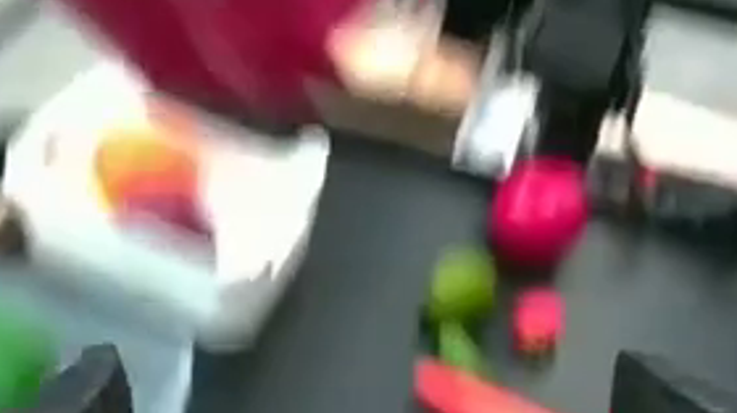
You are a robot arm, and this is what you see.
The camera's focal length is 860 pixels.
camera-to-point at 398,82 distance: 81.4 cm
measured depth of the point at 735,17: 94.7 cm
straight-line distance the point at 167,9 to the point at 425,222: 55.6 cm
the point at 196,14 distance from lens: 14.4 cm
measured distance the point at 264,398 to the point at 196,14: 43.7 cm
